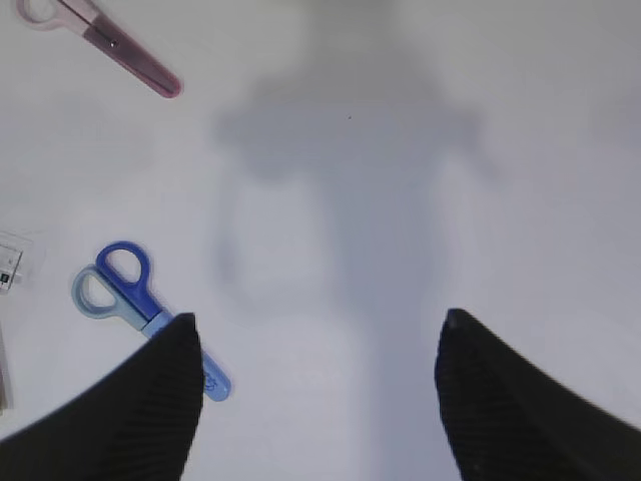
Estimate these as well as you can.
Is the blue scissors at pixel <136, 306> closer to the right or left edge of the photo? Left.
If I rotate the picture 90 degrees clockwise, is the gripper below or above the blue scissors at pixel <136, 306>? Below.
